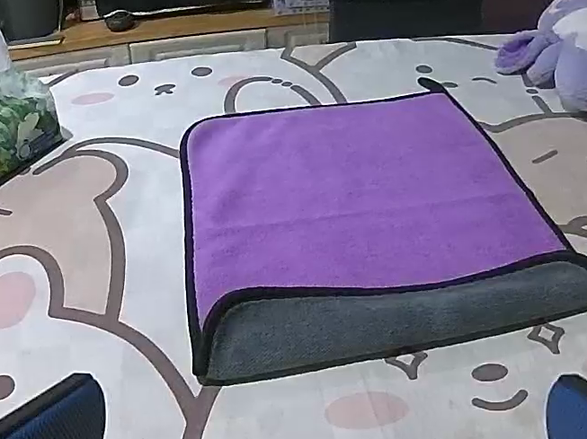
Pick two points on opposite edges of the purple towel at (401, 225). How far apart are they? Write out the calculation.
Real span ≈ 29.6 cm
Edge pixels: (188, 253), (540, 208)
Span in the image = √((540 − 188)² + (253 − 208)²) = 355 px
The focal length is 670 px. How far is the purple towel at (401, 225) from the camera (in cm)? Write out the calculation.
Depth = focal length × real span / span in the image = 670 × 29.6 / 355 = 55.9 cm
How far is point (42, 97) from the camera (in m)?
0.62
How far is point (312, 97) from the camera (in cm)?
72.1
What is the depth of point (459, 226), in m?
0.54
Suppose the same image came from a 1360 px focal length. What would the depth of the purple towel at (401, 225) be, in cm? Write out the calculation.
Depth = focal length × real span / span in the image = 1360 × 29.6 / 355 = 113.4 cm
